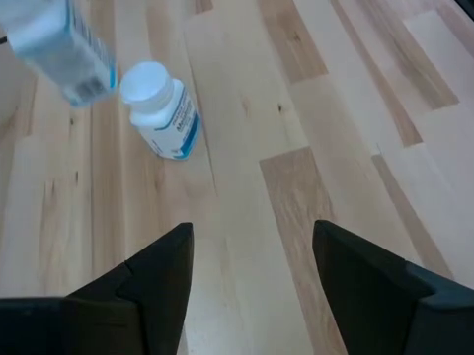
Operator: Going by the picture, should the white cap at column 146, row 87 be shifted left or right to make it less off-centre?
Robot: right
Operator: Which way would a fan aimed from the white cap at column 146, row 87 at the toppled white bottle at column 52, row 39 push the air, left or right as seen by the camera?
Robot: left
